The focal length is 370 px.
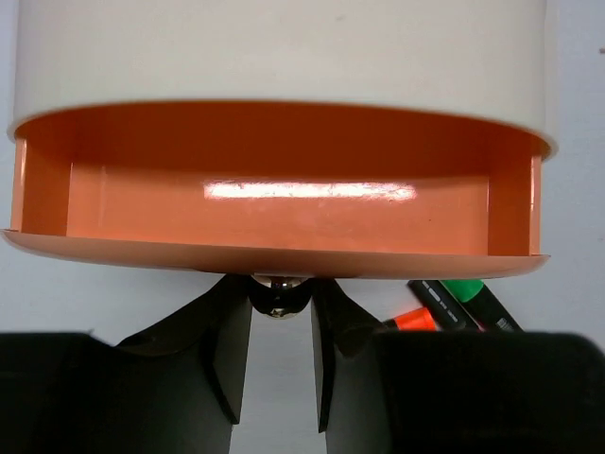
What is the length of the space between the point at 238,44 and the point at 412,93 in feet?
0.144

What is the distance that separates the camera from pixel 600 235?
1.176 ft

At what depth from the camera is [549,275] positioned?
1.170 ft

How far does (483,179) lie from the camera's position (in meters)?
0.152

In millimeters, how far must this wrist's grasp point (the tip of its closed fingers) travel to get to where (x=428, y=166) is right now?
73

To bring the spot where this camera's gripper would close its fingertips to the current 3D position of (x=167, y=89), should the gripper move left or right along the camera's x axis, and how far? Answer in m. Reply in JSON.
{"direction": "left", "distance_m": 0.025}

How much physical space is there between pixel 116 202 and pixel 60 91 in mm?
58

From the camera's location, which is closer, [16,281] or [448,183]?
[448,183]

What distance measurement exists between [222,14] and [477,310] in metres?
0.338

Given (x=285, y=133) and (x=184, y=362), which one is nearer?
(x=184, y=362)

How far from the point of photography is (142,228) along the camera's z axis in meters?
0.146

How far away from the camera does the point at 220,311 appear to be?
3.65 inches

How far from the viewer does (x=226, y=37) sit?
0.283 feet

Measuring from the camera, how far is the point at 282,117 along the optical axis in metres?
0.144

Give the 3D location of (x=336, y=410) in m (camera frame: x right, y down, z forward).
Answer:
(0.007, 0.029, 0.059)

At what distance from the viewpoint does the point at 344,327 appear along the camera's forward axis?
0.274 feet

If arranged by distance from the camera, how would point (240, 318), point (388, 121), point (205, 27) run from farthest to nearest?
point (388, 121) > point (240, 318) > point (205, 27)

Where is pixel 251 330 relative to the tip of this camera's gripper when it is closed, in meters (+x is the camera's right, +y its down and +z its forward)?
(-0.035, 0.075, 0.193)

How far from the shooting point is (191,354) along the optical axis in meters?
0.063

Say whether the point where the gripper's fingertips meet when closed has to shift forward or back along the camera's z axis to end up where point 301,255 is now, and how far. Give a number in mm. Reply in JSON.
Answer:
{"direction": "back", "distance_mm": 54}

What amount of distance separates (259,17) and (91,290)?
0.321 meters

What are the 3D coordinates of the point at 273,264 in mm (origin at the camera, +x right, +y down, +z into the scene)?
(-6, 9, 101)

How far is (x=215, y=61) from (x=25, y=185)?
0.088m

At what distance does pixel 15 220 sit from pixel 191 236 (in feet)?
0.190

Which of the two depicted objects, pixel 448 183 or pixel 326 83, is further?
pixel 448 183

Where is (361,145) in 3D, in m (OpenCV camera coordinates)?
(0.026, -0.034, 0.147)

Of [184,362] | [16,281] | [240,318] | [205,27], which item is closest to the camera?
[184,362]
